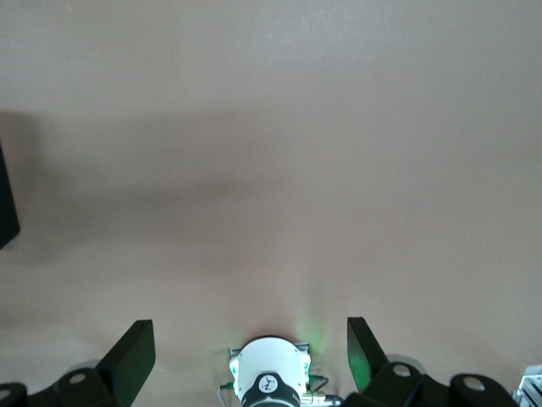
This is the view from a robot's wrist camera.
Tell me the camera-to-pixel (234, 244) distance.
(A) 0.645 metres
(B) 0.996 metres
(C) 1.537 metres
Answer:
A
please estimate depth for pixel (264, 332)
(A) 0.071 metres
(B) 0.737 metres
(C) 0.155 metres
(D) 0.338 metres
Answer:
B
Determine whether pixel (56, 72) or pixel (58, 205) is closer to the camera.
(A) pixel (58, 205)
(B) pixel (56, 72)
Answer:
B
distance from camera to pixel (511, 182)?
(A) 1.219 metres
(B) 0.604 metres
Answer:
B
